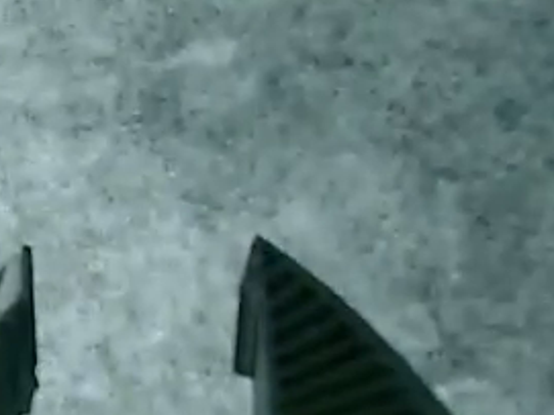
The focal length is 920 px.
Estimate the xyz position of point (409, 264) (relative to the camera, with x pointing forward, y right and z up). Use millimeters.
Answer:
(160, 22, -9)

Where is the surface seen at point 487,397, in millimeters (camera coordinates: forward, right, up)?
(164, 35, -32)

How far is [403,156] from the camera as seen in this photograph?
157 mm

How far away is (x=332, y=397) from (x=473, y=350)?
60 millimetres

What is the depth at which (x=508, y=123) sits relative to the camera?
0.156m

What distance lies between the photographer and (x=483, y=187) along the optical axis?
0.158 meters

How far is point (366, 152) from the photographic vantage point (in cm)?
15.6

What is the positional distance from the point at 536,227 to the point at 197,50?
0.204 ft

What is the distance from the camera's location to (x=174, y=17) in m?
0.152

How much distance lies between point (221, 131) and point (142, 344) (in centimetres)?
4.0

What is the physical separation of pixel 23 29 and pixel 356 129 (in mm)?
59

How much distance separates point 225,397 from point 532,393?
51 millimetres

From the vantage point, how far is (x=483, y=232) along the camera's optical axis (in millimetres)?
159

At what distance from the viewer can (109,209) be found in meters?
0.158

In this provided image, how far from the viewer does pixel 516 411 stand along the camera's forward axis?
0.540 ft

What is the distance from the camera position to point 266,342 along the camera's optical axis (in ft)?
0.385

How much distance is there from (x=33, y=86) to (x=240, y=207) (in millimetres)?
41

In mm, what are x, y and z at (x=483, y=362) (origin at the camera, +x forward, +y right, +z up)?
(163, 34, -26)
